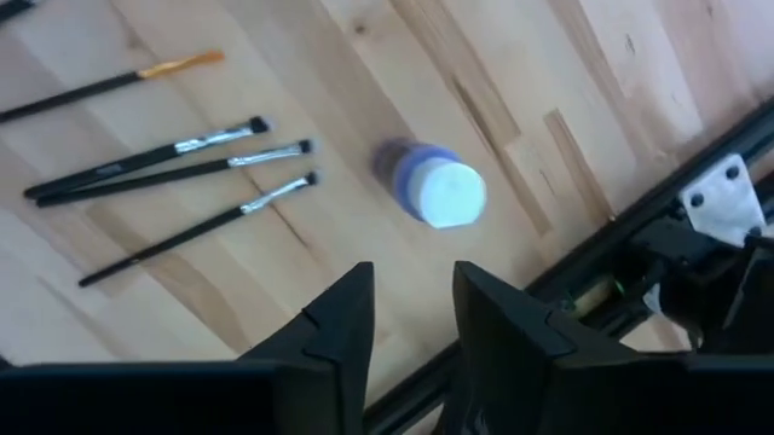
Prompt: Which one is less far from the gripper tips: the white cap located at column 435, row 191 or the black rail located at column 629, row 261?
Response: white cap

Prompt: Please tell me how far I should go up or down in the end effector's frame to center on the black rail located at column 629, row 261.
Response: down 6.6 cm

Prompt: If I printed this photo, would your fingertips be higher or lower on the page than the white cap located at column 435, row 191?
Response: lower

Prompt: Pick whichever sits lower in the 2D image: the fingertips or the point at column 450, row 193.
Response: the fingertips

